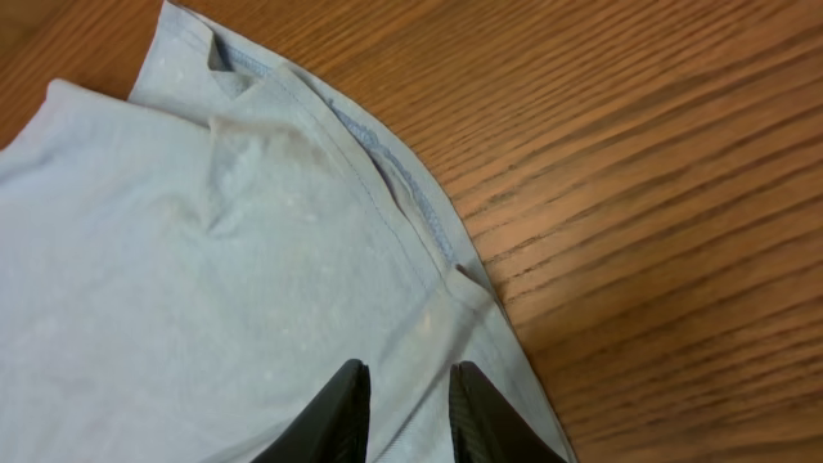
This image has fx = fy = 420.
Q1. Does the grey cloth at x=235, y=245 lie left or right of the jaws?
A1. left

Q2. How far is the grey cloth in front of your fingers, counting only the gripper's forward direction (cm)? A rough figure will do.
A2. 13

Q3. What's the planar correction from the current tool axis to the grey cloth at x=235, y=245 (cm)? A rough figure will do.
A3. left: 9 / down: 3

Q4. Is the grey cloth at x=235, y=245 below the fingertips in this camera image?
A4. no

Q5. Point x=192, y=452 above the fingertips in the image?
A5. no

